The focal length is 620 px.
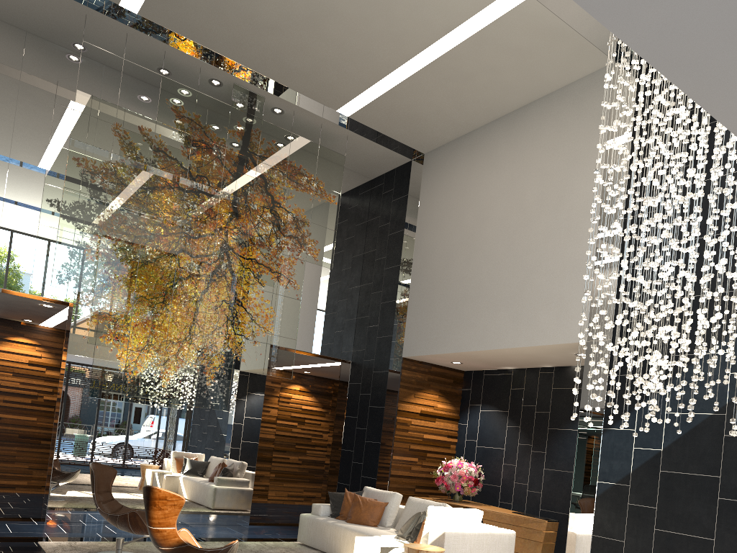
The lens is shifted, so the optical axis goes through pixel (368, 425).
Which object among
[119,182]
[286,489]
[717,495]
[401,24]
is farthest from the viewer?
[286,489]

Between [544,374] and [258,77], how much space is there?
215 inches

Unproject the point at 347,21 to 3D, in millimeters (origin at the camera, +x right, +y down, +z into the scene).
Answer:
(-222, -4369, 6707)

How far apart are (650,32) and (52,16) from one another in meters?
7.74

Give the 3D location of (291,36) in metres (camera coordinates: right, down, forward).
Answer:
(-0.87, -4.43, 7.06)

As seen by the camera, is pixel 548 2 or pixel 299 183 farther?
pixel 299 183

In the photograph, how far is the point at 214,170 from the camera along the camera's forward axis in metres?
8.02

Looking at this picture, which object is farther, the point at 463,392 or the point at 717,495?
the point at 463,392

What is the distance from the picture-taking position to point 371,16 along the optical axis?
6.59m

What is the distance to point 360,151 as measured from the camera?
9641 mm

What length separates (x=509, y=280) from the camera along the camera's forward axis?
7.79 metres

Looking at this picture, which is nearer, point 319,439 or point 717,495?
point 717,495

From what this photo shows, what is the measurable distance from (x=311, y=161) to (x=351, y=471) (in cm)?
472

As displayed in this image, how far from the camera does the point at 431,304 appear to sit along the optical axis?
8957 mm

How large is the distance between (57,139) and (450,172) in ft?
17.1

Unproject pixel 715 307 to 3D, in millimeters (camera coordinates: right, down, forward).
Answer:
(2488, -846, 4455)

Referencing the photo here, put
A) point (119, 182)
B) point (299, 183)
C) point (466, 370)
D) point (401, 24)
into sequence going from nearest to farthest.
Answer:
point (401, 24) < point (119, 182) < point (299, 183) < point (466, 370)

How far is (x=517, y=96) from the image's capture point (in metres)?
7.74

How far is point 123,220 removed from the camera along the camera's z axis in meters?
7.38

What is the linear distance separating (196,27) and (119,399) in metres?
4.59

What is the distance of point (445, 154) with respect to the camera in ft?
29.8

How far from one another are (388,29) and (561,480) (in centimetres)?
582

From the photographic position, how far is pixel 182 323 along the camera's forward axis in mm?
7843
